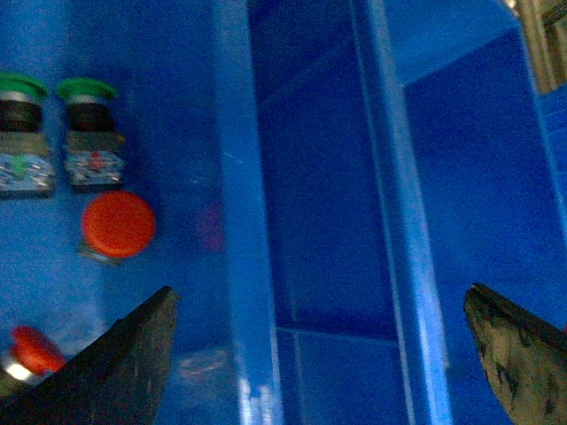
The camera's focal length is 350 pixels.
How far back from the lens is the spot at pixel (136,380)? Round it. 8 centimetres, roughly.
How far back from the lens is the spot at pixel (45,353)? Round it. 22 centimetres, roughly.
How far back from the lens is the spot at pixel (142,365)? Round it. 8 centimetres, roughly.
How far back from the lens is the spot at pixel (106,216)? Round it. 21 centimetres, roughly.
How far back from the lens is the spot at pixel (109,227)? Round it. 21 centimetres, roughly.
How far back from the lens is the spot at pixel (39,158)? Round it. 23 centimetres, roughly.
